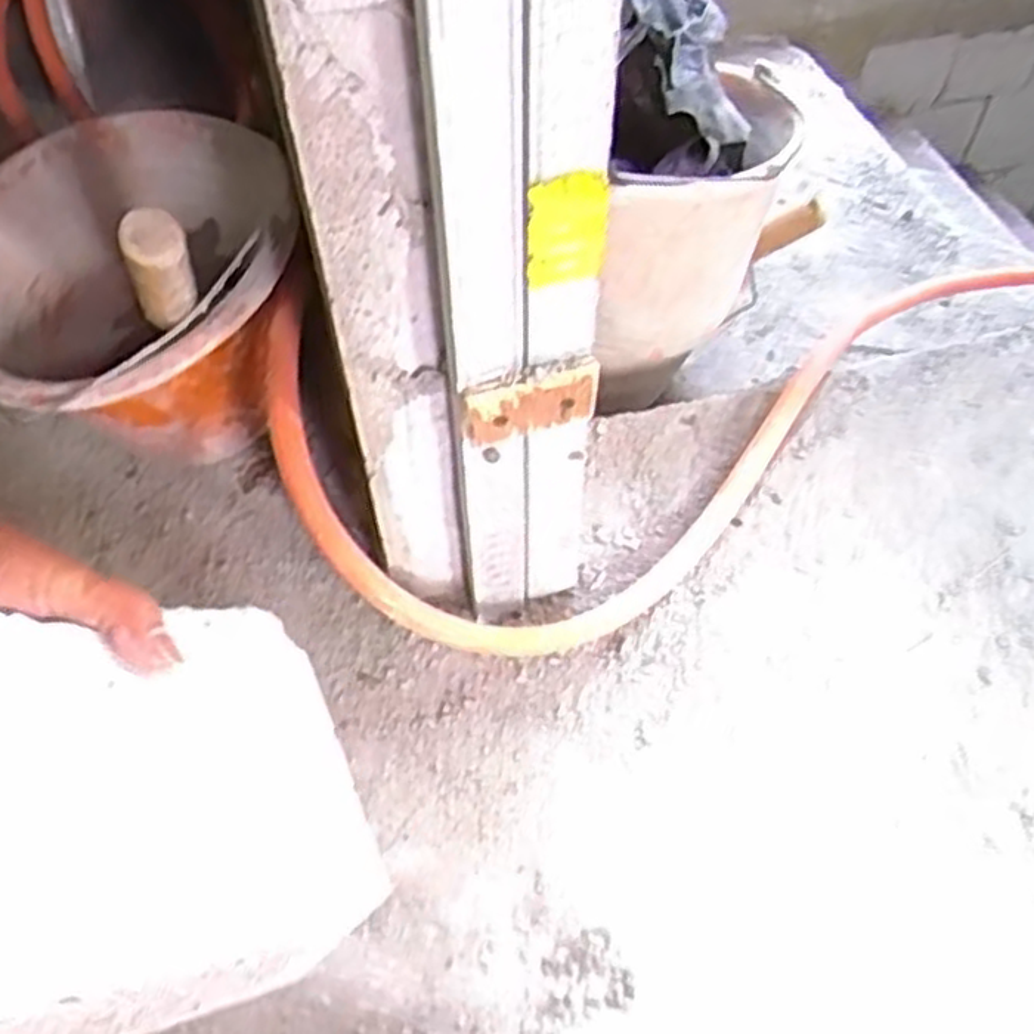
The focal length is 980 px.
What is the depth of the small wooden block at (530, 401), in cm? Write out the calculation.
Edge pixels: (461, 420), (598, 384)
Actual span ≈ 7.2 cm
Span in the image = sqrt((598 - 461)^2 + (420 - 384)^2) = 142 px
Distance from the camera = focal length * actual span / span in the image = 980 * 7.2 / 142 = 49.7 cm
